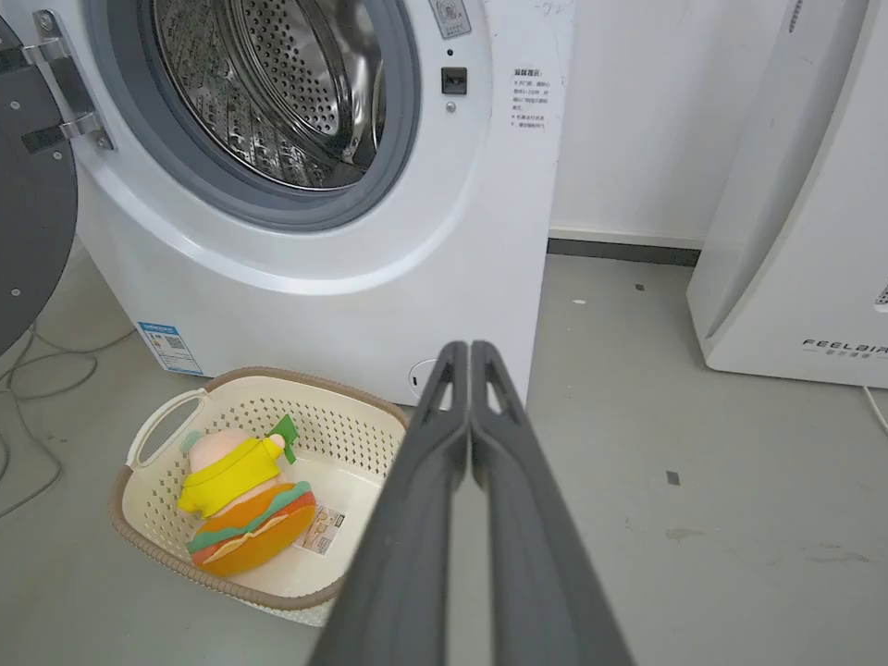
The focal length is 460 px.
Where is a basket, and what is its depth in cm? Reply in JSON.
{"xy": [349, 424], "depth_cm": 59.9}
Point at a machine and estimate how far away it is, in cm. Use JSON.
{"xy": [288, 151], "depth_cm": 77.6}
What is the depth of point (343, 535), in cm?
57.6
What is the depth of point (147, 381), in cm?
79.7
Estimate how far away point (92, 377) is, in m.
0.812
